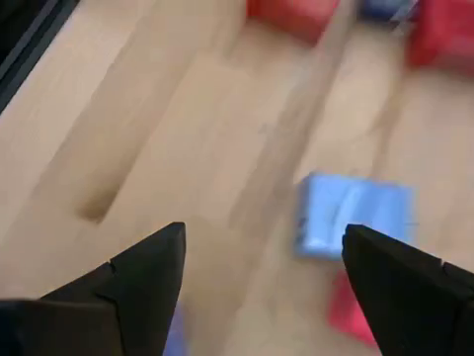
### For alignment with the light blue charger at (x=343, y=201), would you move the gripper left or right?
right

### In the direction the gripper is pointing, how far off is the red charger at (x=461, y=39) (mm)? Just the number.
120

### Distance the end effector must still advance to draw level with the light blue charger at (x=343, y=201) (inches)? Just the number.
2.3

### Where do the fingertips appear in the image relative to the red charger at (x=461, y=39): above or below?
below

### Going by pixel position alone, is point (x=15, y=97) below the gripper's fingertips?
no

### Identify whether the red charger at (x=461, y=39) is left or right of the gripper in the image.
right

